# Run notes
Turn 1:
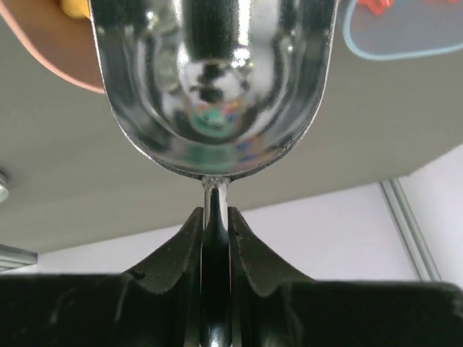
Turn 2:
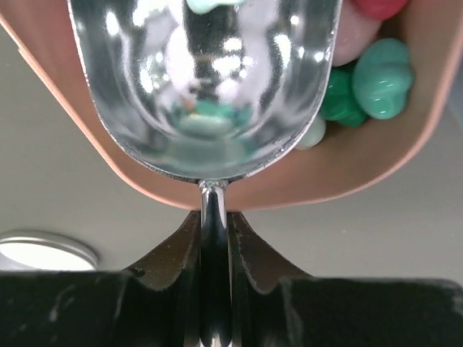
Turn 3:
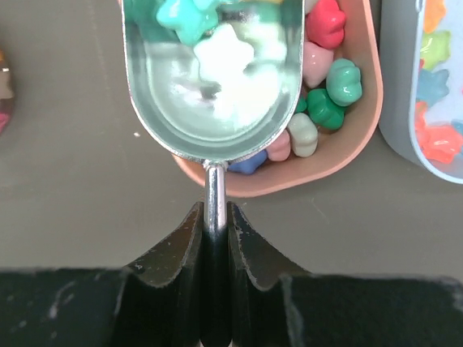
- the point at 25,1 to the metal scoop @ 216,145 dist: 14.4 cm
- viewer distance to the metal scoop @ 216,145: 11.3 cm
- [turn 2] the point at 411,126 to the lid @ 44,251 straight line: 27.0 cm
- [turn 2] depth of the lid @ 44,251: 25.3 cm
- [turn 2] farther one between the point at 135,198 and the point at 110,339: the point at 135,198
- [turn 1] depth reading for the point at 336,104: 27.5 cm
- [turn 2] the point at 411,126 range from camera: 10.4 cm
